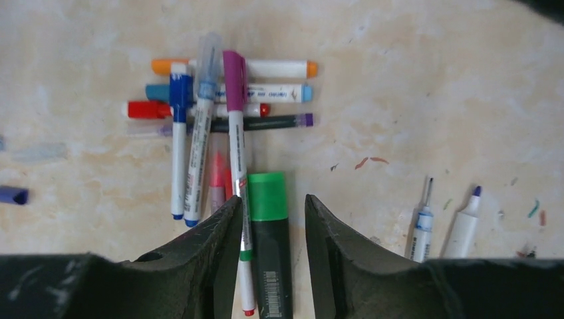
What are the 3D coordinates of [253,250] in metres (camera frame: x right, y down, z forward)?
(-0.019, 0.061, 0.196)

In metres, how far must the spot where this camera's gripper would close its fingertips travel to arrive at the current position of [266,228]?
0.051

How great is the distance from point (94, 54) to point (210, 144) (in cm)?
12.8

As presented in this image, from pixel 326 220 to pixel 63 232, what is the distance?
0.761 ft

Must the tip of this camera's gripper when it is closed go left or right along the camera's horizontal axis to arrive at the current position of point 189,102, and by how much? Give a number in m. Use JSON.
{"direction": "left", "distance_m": 0.061}

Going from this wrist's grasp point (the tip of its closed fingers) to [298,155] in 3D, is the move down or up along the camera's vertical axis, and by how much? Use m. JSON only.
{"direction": "up", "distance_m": 0.025}

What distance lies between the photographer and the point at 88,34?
0.231 metres

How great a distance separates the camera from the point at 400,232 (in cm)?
19.7

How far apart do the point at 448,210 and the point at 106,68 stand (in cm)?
27.8

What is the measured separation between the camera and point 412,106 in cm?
19.8

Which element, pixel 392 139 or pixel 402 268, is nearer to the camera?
pixel 402 268

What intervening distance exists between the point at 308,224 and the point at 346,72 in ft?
0.416

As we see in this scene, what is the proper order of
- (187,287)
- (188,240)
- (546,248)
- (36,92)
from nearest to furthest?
1. (187,287)
2. (188,240)
3. (546,248)
4. (36,92)

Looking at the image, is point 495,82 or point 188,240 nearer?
point 188,240

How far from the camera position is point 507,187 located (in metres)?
0.189

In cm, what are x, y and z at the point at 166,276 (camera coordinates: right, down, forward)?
(-1.8, 1.8, 4.5)

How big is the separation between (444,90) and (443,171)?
0.055 m

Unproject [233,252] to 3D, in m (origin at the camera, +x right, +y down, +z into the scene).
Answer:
(-0.019, 0.034, 0.108)

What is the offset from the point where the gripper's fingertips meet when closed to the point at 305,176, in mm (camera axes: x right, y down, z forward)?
(21, -10, 58)

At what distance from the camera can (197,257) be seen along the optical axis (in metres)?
0.071

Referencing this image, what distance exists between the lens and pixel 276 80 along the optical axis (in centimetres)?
20.7

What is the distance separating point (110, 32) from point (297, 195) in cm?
19.8

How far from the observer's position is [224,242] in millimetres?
92

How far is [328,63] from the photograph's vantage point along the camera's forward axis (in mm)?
207

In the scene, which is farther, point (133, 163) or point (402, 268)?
point (133, 163)

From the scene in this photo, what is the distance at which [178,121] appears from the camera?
200mm

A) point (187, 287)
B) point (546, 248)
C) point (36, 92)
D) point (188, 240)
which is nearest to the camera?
point (187, 287)
